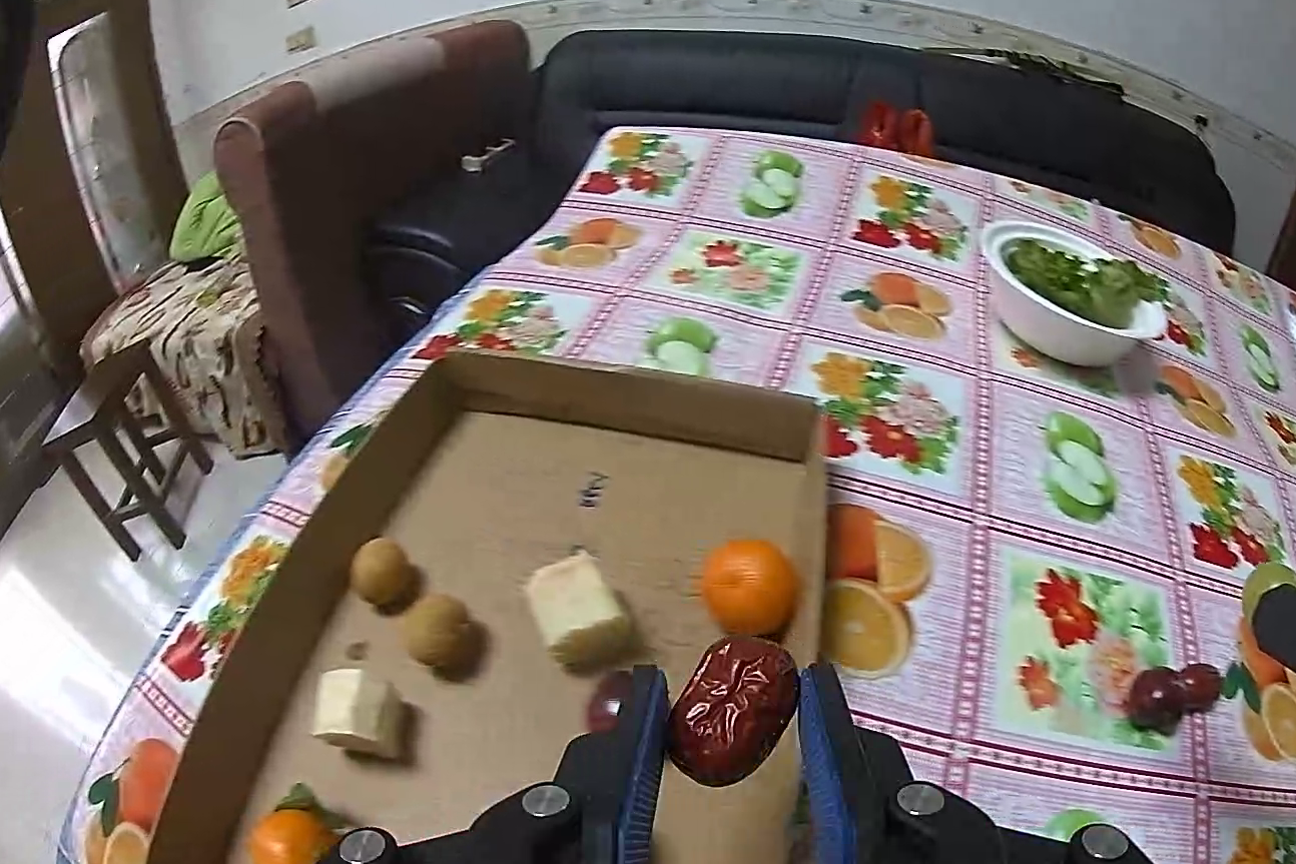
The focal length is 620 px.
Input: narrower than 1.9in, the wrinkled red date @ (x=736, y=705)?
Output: yes
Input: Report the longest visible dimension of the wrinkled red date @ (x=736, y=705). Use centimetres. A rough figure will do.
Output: 3cm
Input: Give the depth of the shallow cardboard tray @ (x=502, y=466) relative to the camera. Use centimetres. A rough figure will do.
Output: 29cm
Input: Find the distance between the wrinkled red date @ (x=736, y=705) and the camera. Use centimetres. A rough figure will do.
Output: 11cm
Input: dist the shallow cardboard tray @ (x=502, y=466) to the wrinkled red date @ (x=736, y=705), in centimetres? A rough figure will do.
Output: 22cm
